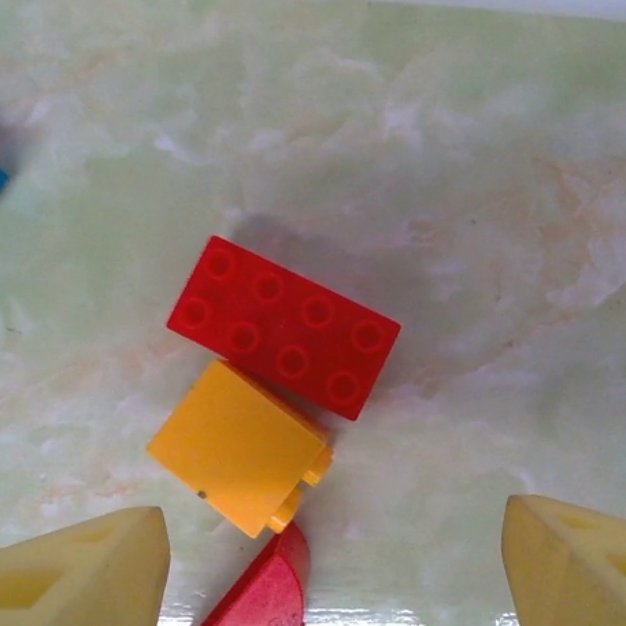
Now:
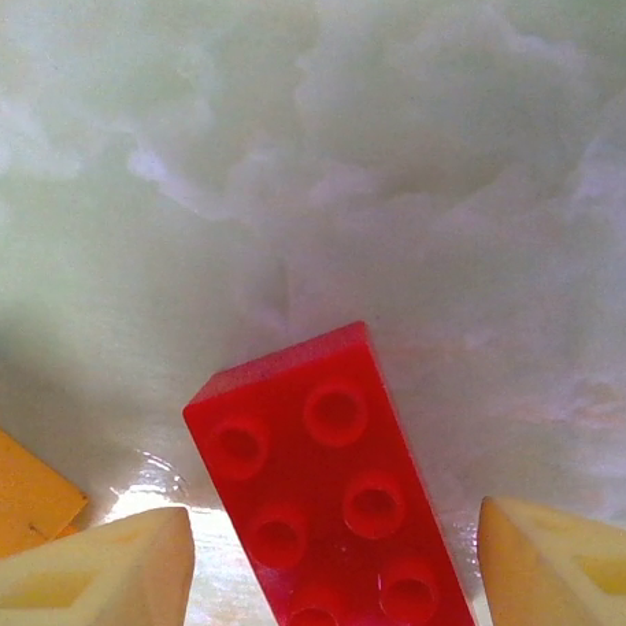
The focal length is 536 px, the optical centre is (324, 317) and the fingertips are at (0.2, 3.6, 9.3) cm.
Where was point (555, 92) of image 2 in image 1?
[365, 81]
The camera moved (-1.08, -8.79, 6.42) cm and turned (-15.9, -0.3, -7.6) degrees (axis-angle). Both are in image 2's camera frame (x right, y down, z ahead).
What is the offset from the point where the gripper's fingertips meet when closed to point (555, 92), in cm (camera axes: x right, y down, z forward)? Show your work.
In image 1: (365, 81)
Lens distortion: small
Corrected for the turn = (365, 81) rotated by (15.9, 0.3, 7.6) degrees = (424, -117)
Disparity in y = -117 − 92 = -209 px
Pixels from centre = -117 − 317 = -434 px
Depth = (focal length × move down − pixels from centre × move ahead) / disparity = (536 × (-8.79) − (-434) × 6.42) / (-209) = (-4711.44 − (-2786.28)) / (-209) = -1925.16 / (-209) = 9.2 cm
Right of the camera = (x − centre x) × depth / focal length = (555 − 324) × 9.2 / 536 = 4.0 cm
Down from the camera = (y − centre y) × depth / focal length = (92 − 317) × 9.2 / 536 = -3.9 cm
Offset = (right, down, depth) − fingertips = (4.0, -3.9, 9.2) − (0.2, 3.6, 9.3) = (3.8, -7.5, -0.1) cm
Between the fingers? no
